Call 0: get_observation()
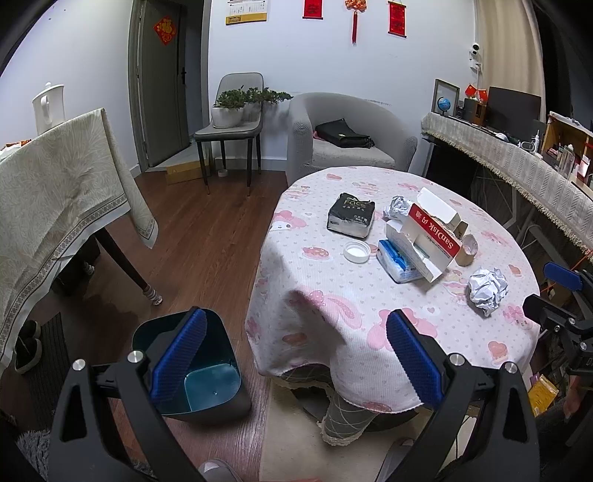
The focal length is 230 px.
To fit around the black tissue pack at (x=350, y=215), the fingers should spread 5.8 cm.
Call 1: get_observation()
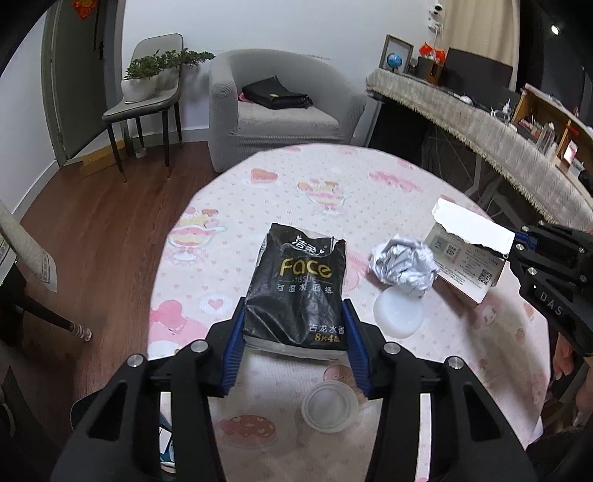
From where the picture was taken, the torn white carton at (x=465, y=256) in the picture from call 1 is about 14.9 cm away.
